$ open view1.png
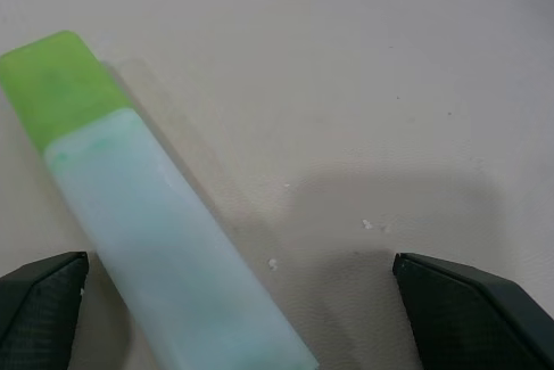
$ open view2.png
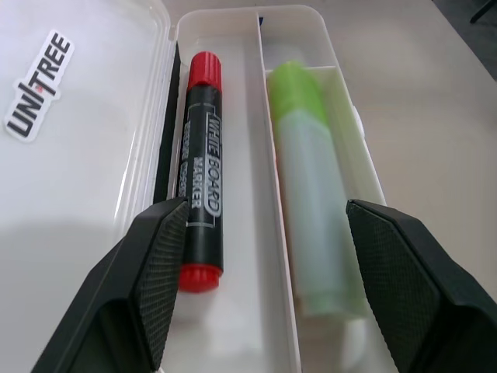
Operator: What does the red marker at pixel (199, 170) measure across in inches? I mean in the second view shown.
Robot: 0.6 inches
